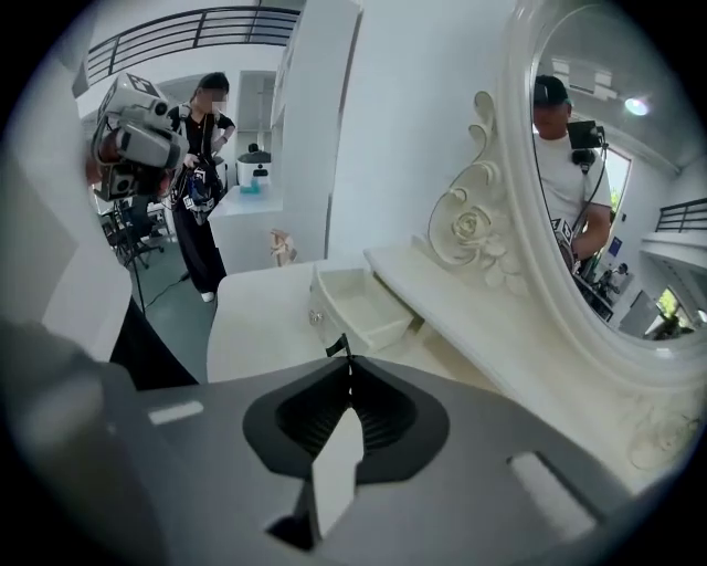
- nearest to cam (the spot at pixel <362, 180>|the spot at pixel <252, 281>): the spot at pixel <252, 281>
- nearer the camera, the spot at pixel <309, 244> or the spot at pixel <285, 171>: the spot at pixel <285, 171>
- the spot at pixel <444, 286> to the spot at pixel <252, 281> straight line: 39cm
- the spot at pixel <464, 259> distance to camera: 26cm
